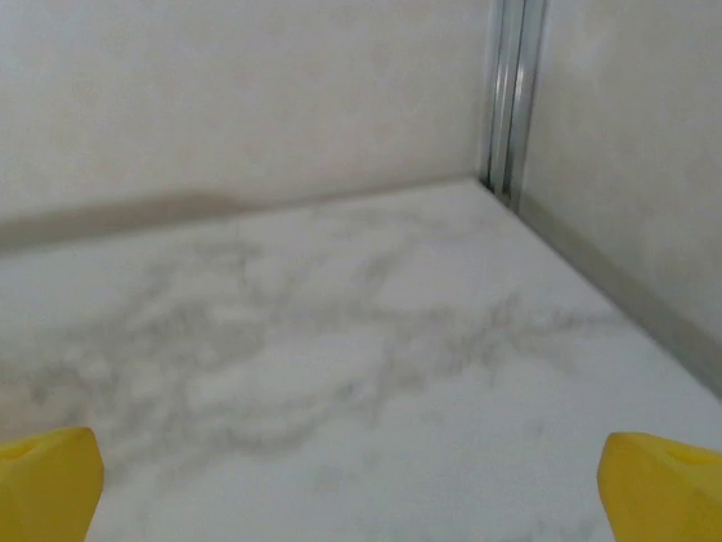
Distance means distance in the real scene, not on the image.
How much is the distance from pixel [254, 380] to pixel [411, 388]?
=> 9.3 cm
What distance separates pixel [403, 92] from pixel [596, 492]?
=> 35.5 cm
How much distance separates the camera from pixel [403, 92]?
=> 46.2 cm
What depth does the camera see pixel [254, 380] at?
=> 30.3 cm
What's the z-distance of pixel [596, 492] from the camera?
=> 23.9 cm
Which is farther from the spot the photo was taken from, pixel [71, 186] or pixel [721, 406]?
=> pixel [71, 186]
